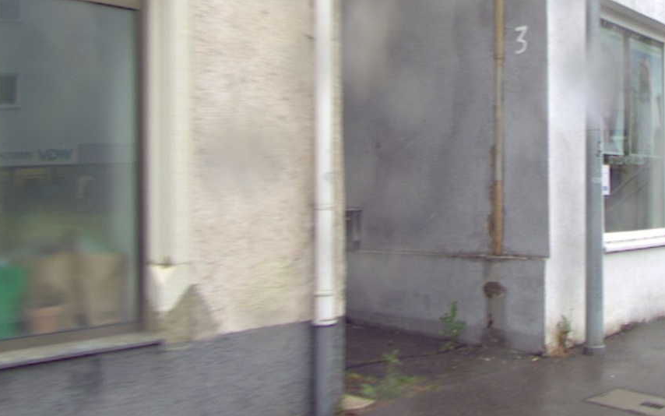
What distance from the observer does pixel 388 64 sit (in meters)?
7.69

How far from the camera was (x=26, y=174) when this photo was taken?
14.1 feet

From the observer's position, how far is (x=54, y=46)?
407 centimetres

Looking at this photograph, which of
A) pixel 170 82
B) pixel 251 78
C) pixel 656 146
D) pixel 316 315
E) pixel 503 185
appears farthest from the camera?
pixel 656 146

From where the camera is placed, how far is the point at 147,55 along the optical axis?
14.0 feet

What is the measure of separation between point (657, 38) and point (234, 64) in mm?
6404

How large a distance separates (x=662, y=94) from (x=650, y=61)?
0.56 metres

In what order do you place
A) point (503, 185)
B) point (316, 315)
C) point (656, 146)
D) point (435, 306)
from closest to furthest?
point (503, 185)
point (435, 306)
point (316, 315)
point (656, 146)

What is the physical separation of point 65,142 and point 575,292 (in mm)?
4543

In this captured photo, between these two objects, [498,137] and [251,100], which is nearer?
[251,100]

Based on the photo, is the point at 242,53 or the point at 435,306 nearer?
the point at 242,53

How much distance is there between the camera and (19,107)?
4070 mm

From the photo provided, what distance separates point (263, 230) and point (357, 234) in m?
3.38

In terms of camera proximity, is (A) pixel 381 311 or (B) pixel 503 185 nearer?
(B) pixel 503 185

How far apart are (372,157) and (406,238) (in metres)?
0.89

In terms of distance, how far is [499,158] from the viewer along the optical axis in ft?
22.4

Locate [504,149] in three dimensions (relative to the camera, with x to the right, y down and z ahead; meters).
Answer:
(1.54, -0.51, 6.79)

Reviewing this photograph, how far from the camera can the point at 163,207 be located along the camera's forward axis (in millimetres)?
4246

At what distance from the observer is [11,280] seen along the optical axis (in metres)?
3.98

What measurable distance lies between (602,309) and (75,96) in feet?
16.3

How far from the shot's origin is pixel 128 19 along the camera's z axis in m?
4.41

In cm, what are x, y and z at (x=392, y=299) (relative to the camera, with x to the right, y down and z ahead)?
(60, 87, 760)

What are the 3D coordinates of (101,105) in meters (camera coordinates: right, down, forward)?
(-1.24, -0.54, 4.45)
